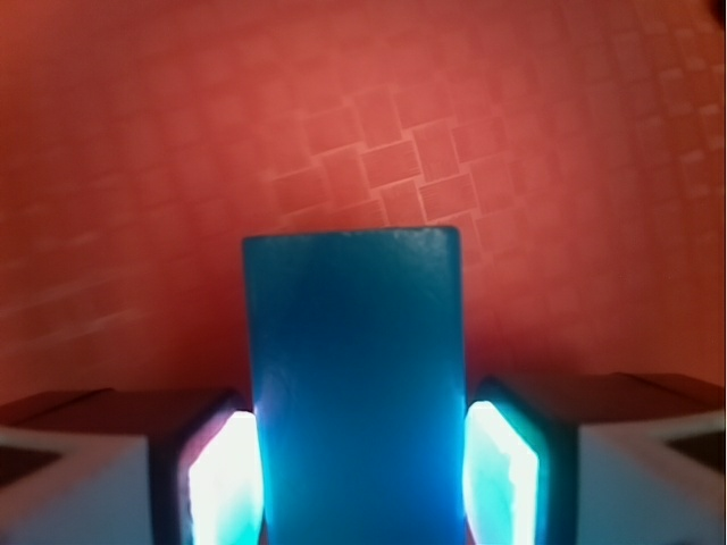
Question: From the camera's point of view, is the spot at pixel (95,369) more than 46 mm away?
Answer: yep

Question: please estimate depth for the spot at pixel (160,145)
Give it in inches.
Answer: 3.2 in

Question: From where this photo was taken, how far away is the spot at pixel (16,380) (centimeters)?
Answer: 8.5 cm

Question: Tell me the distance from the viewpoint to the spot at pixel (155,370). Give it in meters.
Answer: 0.087 m

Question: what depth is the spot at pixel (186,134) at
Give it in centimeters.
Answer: 8.2 cm

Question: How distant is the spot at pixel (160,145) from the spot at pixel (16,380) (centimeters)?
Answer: 6.8 cm

